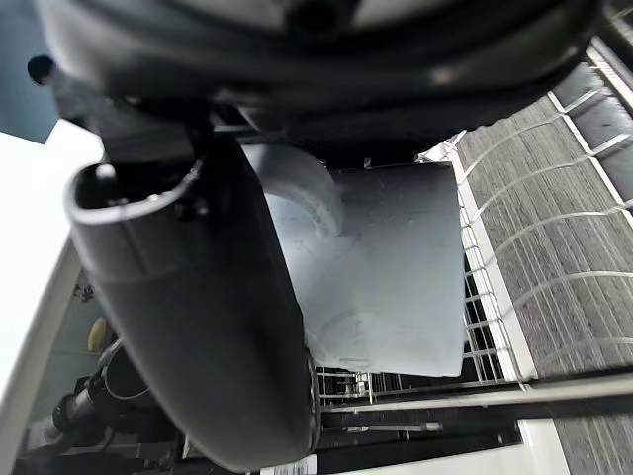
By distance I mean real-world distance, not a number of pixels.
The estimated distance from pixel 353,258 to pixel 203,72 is 63 mm.
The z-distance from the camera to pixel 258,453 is 75 mm.
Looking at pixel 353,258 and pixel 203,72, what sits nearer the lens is pixel 203,72.
